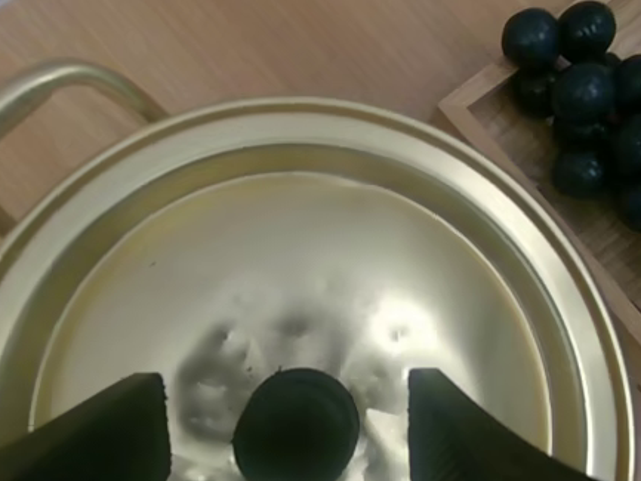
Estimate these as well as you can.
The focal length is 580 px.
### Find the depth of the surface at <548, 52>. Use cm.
Maybe 19.8 centimetres.

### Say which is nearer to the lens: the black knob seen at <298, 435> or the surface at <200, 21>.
Closer: the black knob seen at <298, 435>

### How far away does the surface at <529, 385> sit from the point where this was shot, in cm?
Maybe 14.8 centimetres.

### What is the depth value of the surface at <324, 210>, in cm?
I'd say 15.7 centimetres.

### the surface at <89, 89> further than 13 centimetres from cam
Yes.

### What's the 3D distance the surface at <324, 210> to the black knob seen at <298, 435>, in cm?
Looks like 6.3 centimetres.

